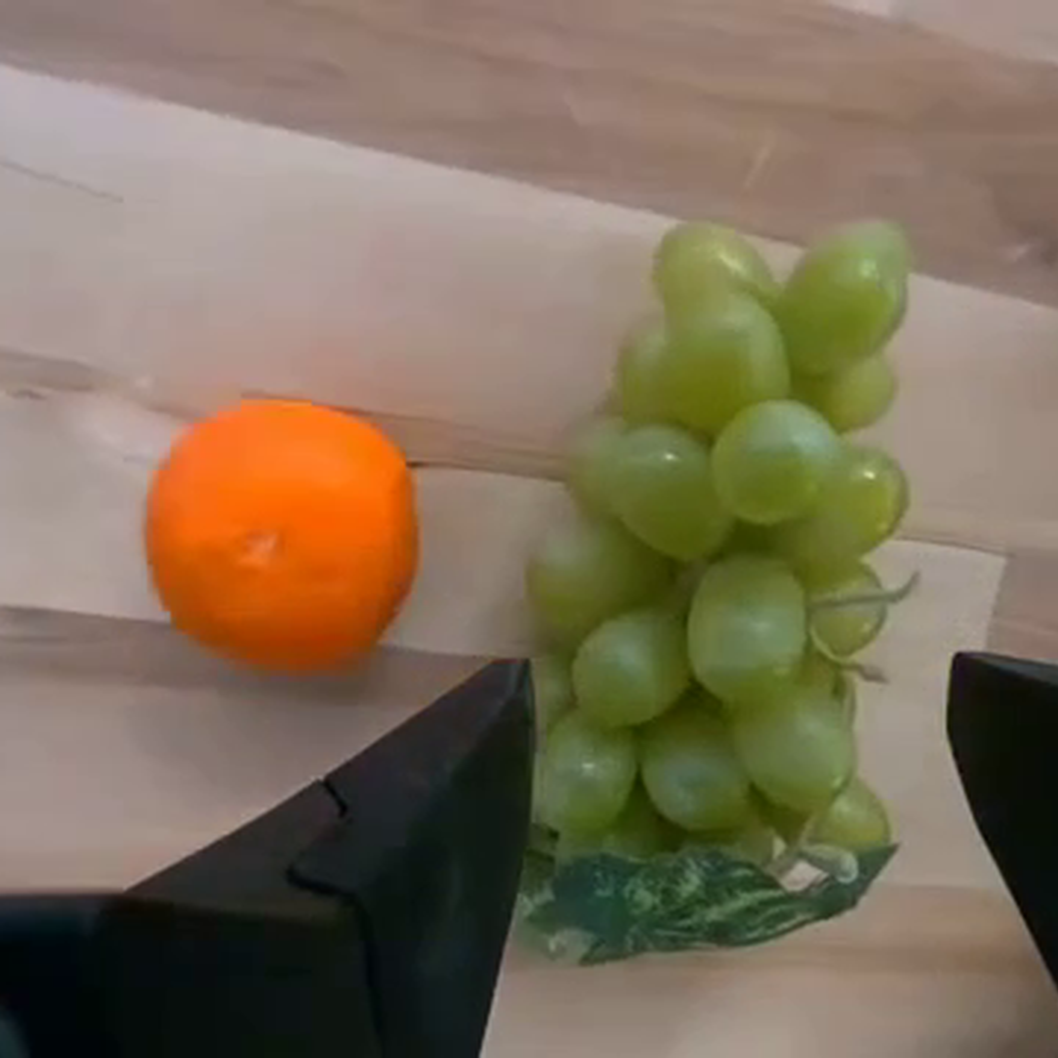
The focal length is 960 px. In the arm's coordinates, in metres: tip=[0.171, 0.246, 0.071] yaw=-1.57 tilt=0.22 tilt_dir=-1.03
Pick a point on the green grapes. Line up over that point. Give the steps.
Green grapes: at (730, 592)
Going straight down, the gripper lands at: (661, 568)
Offset right in the picture ~ 0.008 m
Offset up in the picture ~ -0.001 m
Picture right, in the arm's axes = (cos(yaw), sin(yaw)) = (cos(-1.57), sin(-1.57)) = (0.001, -1.000)
Picture up, in the arm's axes = (-sin(yaw), cos(yaw)) = (1.000, 0.001)
Move = offset right * picture right + offset up * picture up = 0.008 * (0.001, -1.000) + (-0.001) * (1.000, 0.001) = (-0.001, -0.008) m
Target = tip + move = (0.171, 0.246) + (-0.001, -0.008) = (0.170, 0.238) m
Length of the move = sqrt((-0.001)**2 + (-0.008)**2) = 0.008 m
Lined up to begin with (within 0.02 m)? 0.008 < 0.02, so yes
